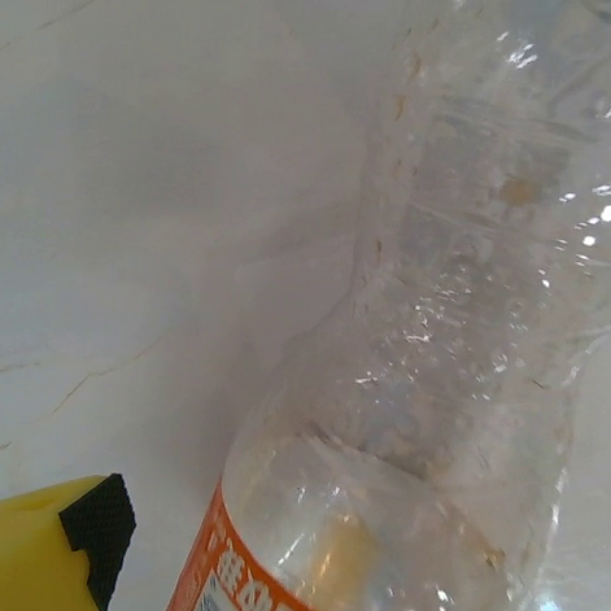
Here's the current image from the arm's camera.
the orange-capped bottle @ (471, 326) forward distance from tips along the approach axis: 5.4 cm
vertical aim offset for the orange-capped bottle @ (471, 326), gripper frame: up by 0.8 cm
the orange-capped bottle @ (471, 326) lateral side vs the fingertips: right
